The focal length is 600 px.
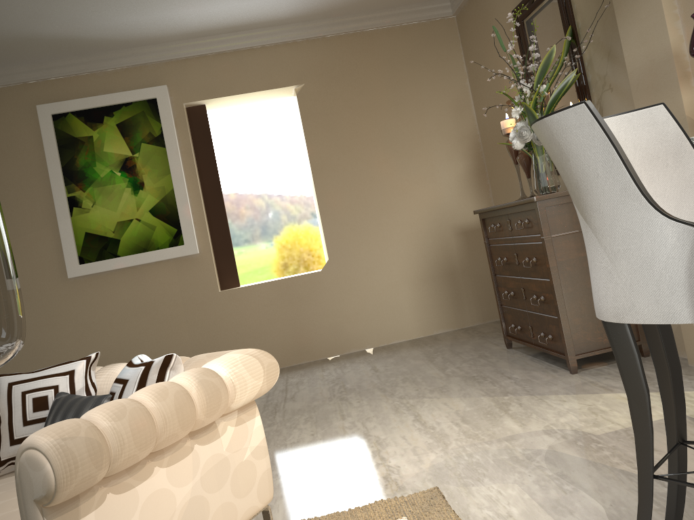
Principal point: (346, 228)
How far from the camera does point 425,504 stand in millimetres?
1680

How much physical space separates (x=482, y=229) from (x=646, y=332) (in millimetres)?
2162

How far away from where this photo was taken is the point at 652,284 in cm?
102

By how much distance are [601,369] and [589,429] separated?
731 millimetres

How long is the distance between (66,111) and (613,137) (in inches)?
152

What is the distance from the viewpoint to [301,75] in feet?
14.1

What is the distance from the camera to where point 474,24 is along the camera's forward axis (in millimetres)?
4126

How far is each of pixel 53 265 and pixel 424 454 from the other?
9.92 feet

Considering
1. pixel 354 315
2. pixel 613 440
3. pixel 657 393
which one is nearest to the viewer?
pixel 613 440

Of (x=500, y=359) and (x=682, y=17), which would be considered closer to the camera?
(x=682, y=17)

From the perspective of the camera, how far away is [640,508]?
45.2 inches

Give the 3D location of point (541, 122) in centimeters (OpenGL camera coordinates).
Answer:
(38, 20, -116)

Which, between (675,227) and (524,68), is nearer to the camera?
(675,227)

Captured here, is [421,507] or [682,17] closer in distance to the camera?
[421,507]

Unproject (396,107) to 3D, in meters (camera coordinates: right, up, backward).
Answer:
(0.36, 0.88, -4.36)

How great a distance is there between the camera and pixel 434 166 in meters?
4.38

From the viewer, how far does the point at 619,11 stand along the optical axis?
8.15 ft

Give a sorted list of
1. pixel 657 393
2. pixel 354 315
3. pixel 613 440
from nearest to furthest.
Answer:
pixel 613 440
pixel 657 393
pixel 354 315

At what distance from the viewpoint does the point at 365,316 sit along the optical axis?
14.0 feet

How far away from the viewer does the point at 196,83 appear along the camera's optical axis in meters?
4.20

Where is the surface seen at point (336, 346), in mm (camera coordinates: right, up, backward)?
(-74, -836, -4230)

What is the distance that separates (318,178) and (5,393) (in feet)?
9.49

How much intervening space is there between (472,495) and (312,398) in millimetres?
1562
